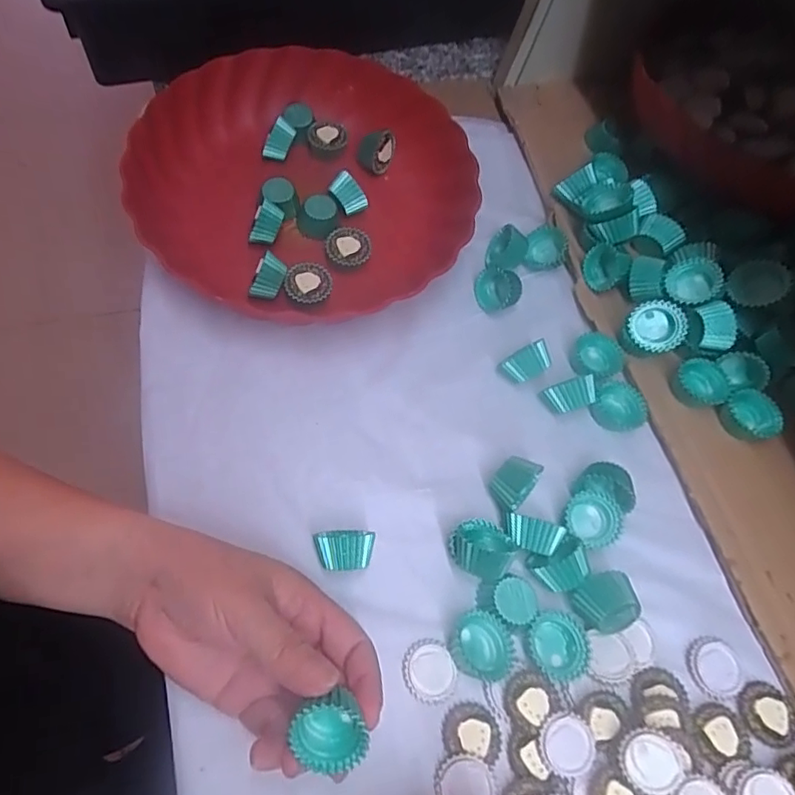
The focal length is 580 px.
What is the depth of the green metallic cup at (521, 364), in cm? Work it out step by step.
Edge pixels: (500, 373), (546, 345)
Actual size ≈ 3.6 cm
Size in the image = √((546 - 500)² + (373 - 345)²) = 54 px
Distance from the camera = focal length · actual size / size in the image = 580 · 3.6 / 54 = 38.7 cm
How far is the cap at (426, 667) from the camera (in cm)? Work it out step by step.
Edge pixels: (429, 639), (429, 703)
Actual size ≈ 3.3 cm
Size in the image = 703 - 639 = 64 px
Distance from the camera = focal length · actual size / size in the image = 580 · 3.3 / 64 = 29.9 cm
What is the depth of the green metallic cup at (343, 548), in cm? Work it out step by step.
Edge pixels: (312, 540), (375, 540)
Actual size ≈ 3.4 cm
Size in the image = 375 - 312 = 63 px
Distance from the camera = focal length · actual size / size in the image = 580 · 3.4 / 63 = 31.3 cm
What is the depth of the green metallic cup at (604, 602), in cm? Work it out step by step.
Edge pixels: (590, 573), (619, 631)
Actual size ≈ 3.5 cm
Size in the image = √((619 - 590)² + (631 - 573)²) = 65 px
Distance from the camera = focal length · actual size / size in the image = 580 · 3.5 / 65 = 31.2 cm
